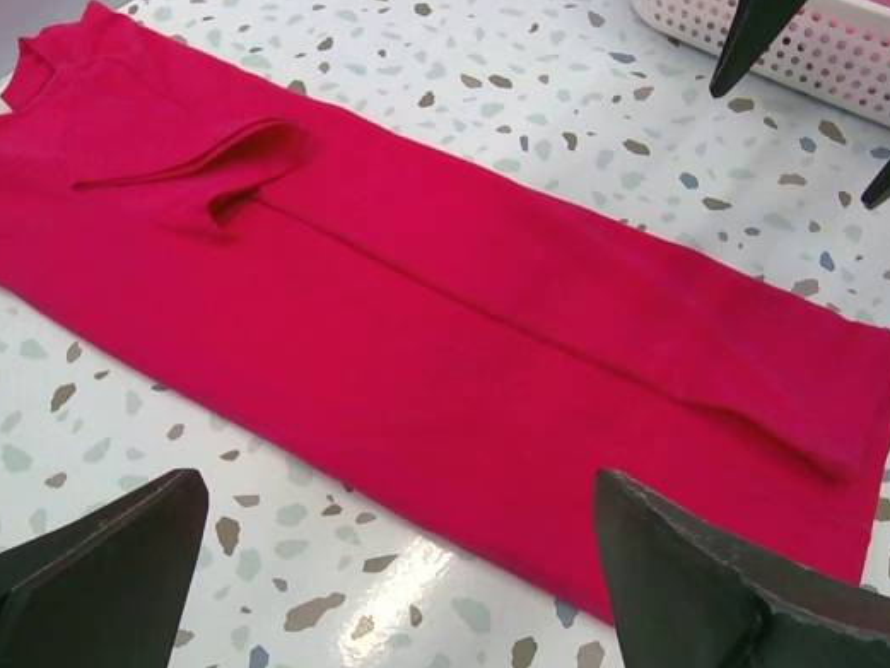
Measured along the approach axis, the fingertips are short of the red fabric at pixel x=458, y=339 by 195 mm.
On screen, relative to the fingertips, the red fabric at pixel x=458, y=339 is higher.
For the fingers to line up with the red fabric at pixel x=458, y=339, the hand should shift 25 mm right.
